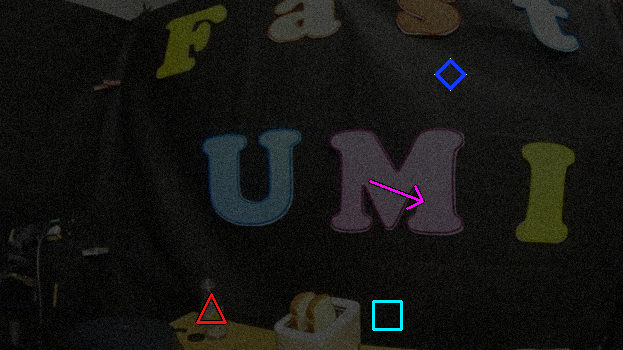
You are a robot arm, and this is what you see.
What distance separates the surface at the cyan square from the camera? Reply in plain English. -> Measured from the camera, the surface at the cyan square is 77.6 centimeters away.
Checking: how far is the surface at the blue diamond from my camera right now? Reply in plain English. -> Relative to the camera, the surface at the blue diamond sits at a depth of 79.8 centimeters.
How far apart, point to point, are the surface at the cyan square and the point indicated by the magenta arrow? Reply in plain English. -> The estimated distance from the point indicated by the magenta arrow to the surface at the cyan square is 36.6 centimeters.
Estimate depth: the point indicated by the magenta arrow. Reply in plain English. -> Seen from the camera, the point indicated by the magenta arrow lies at a depth of 78.5 centimeters.
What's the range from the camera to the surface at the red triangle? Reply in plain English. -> The range from the camera to the surface at the red triangle is 71.8 centimeters.
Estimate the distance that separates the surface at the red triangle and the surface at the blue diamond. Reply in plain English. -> The estimated distance from the surface at the blue diamond to the surface at the red triangle is 94.5 centimeters.
